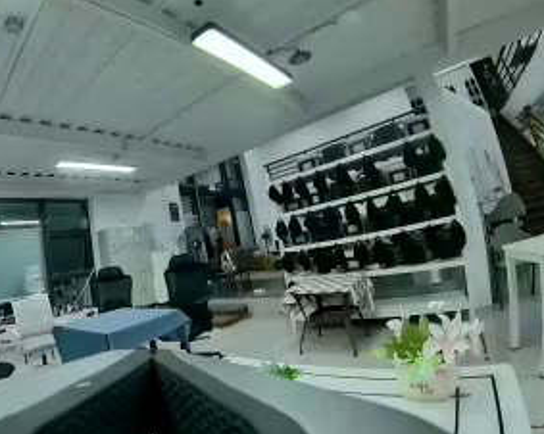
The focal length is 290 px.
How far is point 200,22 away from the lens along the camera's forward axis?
2.02 meters

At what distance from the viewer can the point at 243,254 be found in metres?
5.52

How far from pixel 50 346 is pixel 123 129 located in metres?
2.87

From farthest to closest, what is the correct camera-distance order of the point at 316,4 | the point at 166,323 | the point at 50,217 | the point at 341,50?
the point at 50,217 → the point at 341,50 → the point at 316,4 → the point at 166,323

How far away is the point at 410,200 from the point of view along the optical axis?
3.19m

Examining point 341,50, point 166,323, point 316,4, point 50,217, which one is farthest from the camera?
point 50,217

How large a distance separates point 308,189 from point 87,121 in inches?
110.84

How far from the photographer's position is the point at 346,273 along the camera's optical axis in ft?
11.11

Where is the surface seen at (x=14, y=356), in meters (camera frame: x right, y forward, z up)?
(-3.304, 2.673, -2.038)

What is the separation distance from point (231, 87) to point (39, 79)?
2057 millimetres

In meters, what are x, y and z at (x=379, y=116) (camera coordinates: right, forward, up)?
(2.754, 7.336, 2.419)

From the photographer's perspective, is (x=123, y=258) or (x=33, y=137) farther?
(x=123, y=258)

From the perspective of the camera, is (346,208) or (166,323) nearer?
(166,323)

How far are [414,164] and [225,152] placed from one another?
2.89 meters

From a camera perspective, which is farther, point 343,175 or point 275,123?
point 275,123

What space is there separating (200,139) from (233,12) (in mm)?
2568

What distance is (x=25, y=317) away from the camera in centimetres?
241.5

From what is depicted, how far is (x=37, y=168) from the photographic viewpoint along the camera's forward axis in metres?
3.54

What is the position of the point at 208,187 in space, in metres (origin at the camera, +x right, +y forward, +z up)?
(-1.316, 6.093, 0.637)

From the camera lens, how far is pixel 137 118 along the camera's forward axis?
3.17m

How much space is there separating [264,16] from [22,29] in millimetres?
1925

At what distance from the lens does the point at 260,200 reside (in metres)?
6.69

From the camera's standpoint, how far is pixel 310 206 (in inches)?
145.18
